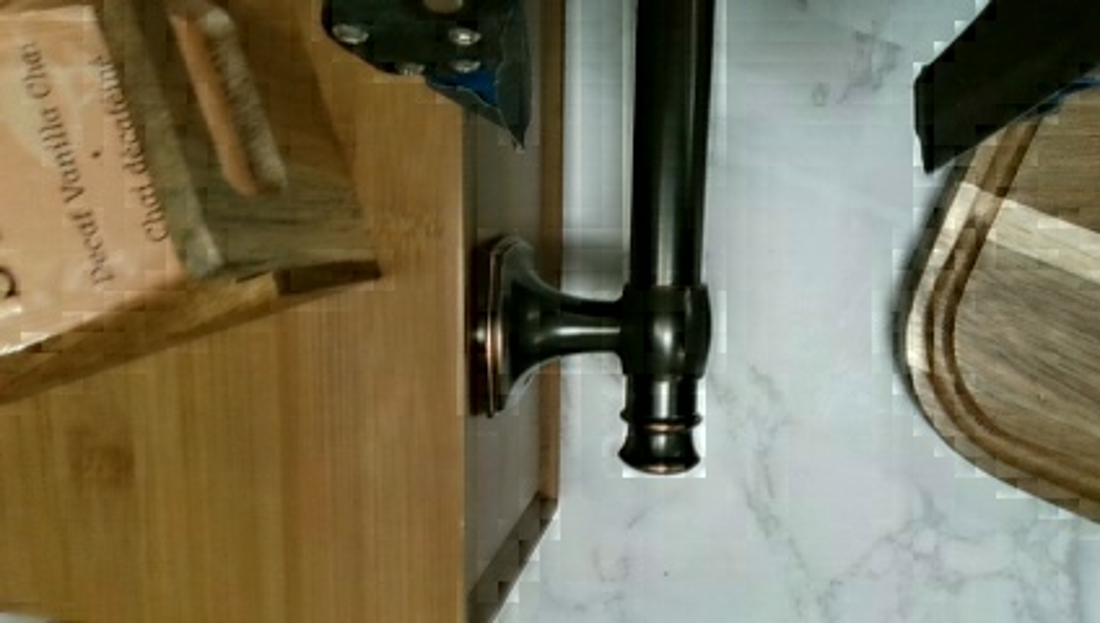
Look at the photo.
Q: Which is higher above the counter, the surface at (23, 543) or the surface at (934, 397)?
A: the surface at (23, 543)
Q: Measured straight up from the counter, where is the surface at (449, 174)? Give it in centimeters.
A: 12.9 cm
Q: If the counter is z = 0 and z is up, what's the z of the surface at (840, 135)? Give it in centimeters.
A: 0.0 cm
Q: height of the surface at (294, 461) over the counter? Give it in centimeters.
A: 12.9 cm
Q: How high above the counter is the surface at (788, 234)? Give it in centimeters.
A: 0.0 cm
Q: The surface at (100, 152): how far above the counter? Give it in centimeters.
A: 16.7 cm
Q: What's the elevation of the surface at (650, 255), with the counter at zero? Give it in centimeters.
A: 8.3 cm
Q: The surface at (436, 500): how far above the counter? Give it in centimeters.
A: 12.9 cm
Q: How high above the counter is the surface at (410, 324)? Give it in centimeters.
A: 12.9 cm
